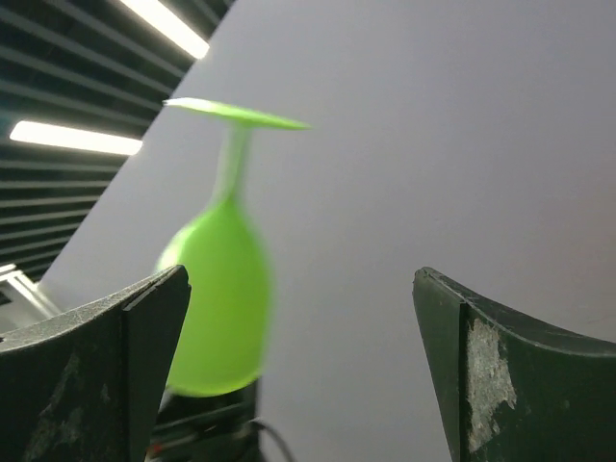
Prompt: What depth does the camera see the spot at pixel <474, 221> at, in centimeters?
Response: 55.8

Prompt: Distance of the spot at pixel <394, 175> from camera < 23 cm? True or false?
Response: false

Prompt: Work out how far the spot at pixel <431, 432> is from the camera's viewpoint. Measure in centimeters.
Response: 62.7

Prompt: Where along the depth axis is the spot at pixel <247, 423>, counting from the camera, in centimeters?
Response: 30.7

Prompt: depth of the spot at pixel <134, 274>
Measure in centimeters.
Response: 68.7

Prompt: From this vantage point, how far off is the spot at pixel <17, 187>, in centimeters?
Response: 238.7

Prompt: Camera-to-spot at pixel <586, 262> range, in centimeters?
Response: 53.5

